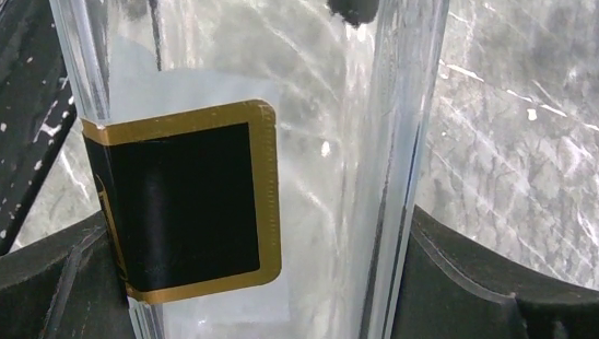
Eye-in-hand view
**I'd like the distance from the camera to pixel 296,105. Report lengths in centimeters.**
Around 7.7 centimeters.

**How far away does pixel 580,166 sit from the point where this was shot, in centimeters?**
Around 30.1 centimeters.

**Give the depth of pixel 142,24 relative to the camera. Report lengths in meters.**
Around 0.068 meters.

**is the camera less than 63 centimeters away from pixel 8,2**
Yes.

